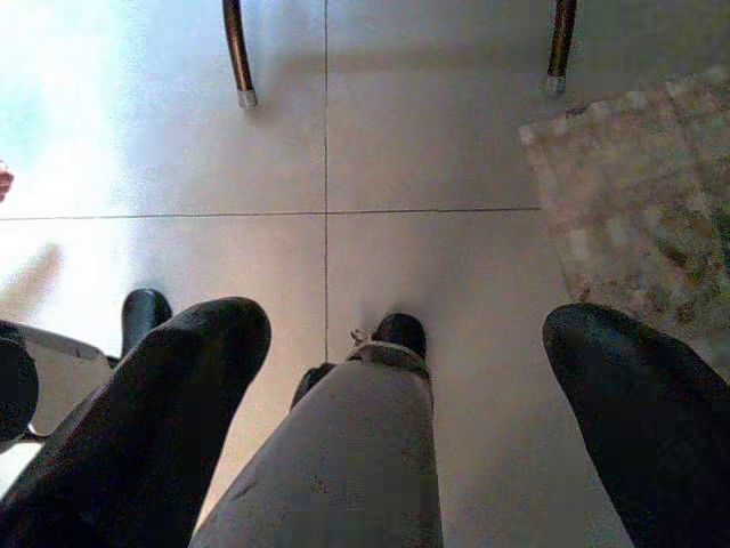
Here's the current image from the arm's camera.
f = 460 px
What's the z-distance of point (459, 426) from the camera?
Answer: 599 mm
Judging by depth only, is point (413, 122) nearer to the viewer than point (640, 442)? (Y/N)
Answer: N
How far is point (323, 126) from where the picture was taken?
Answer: 627 mm
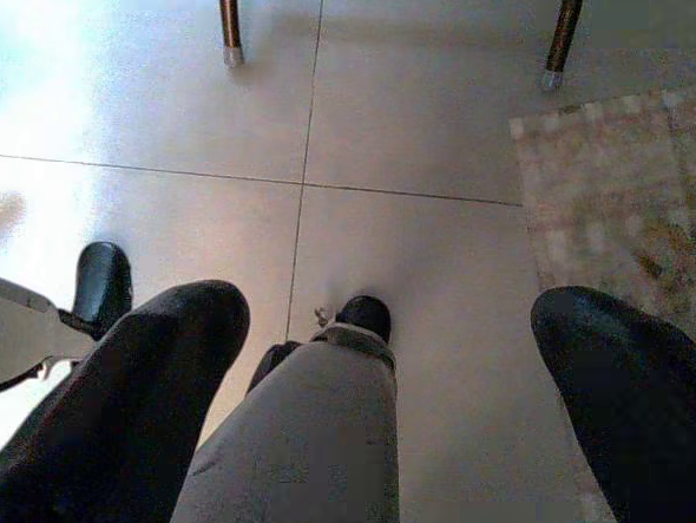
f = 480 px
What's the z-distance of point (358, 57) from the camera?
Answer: 617 mm
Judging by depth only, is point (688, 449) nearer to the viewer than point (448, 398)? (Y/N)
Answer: Y
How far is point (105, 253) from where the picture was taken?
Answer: 614 mm
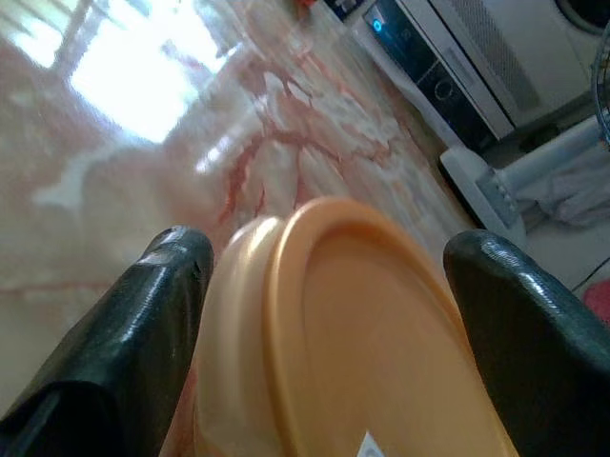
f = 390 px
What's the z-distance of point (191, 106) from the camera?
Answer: 209 mm
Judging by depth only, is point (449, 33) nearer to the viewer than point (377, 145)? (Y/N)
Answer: N
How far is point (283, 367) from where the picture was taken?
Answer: 87 mm
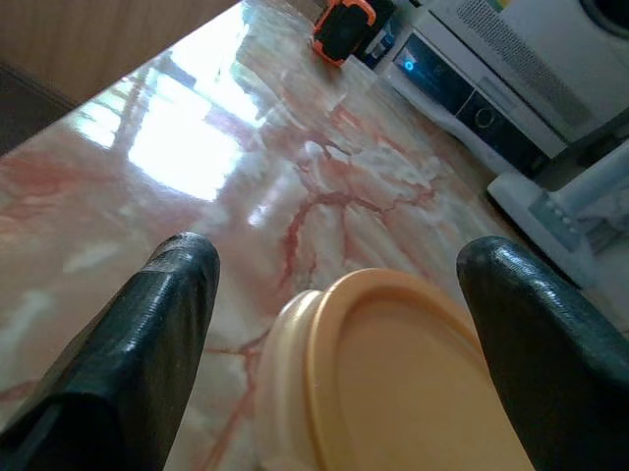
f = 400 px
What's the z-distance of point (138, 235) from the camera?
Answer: 177 mm
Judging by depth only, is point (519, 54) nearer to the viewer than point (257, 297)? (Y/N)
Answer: N
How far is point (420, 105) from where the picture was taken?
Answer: 828 mm
